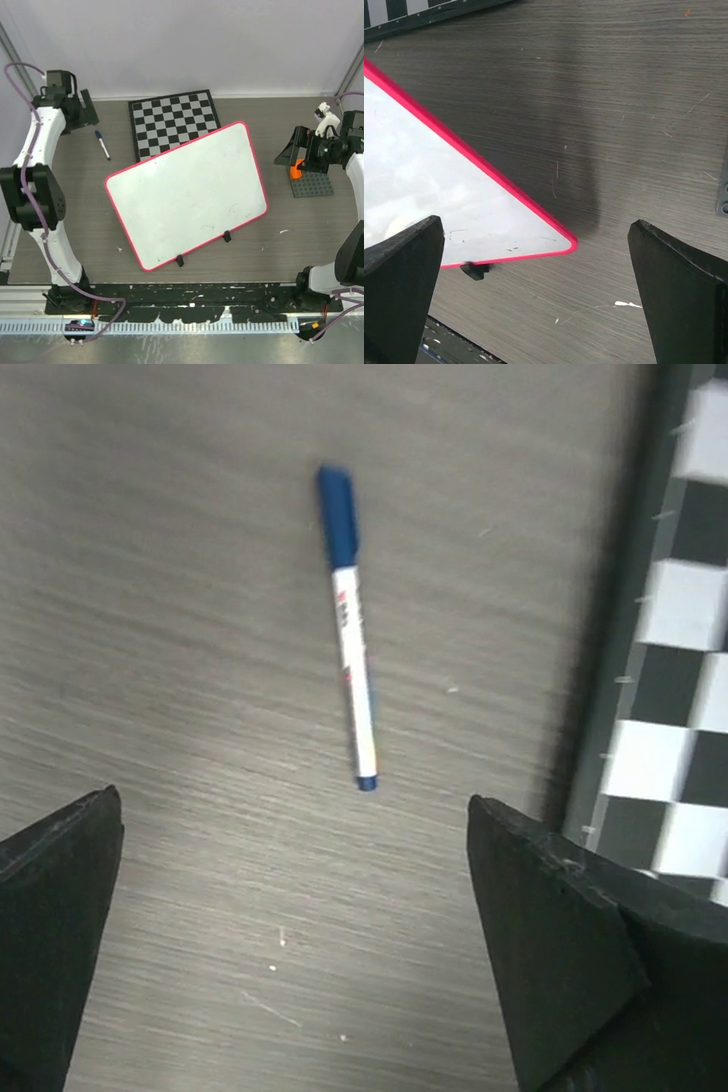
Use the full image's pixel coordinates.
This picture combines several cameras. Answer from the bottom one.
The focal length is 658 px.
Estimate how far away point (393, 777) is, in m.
0.306
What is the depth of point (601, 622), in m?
0.299
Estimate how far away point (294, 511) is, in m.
0.275
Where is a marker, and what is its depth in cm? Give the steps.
Pixel: (350, 638)
Edge pixels: (332, 466), (373, 789)
Apparent span = √((373 − 332)² + (789 − 466)²) = 326 px
Actual span ≈ 13.9 cm
Distance = focal length × actual span / apparent span = 658 × 13.9 / 326 = 28.1 cm
